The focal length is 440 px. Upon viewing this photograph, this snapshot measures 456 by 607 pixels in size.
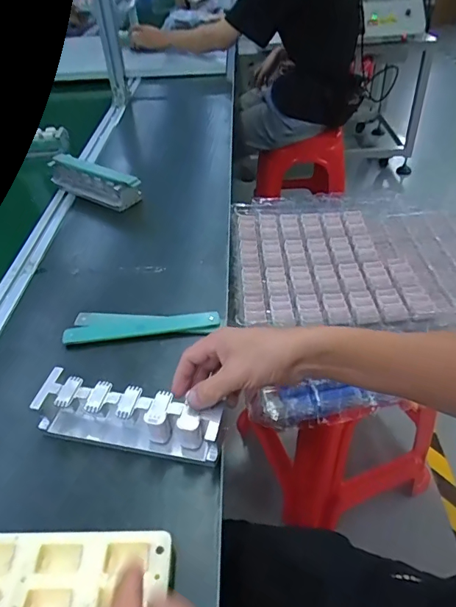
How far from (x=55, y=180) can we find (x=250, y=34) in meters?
1.108

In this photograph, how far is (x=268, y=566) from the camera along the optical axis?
1.614ft

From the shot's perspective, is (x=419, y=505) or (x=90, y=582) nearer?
(x=90, y=582)

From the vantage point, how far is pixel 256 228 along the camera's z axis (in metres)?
0.886

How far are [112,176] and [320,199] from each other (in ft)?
1.507

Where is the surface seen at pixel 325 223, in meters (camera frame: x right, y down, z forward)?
(0.196, -0.162, 0.890)

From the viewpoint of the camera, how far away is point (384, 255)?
2.680 feet

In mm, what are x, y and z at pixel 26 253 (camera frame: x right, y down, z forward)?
(-330, -82, 723)

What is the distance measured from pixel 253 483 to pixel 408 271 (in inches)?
28.75

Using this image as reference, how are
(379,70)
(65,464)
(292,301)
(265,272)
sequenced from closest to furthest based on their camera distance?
(65,464), (292,301), (265,272), (379,70)

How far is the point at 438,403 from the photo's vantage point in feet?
1.312

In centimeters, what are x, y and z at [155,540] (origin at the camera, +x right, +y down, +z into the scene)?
(-5.9, 19.4, 36.3)

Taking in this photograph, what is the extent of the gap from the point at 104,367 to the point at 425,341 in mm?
370

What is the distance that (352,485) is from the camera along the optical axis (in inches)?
38.57

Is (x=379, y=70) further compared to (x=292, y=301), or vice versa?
(x=379, y=70)

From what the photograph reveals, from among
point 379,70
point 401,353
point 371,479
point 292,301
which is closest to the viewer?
point 401,353

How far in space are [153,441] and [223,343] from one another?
0.401 ft

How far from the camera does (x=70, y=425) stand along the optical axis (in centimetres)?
46.4

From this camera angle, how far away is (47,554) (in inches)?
14.10

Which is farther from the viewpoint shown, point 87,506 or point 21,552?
point 87,506

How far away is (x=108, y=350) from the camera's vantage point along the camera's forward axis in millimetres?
561

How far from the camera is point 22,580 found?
13.55 inches

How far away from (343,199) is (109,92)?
0.732 m
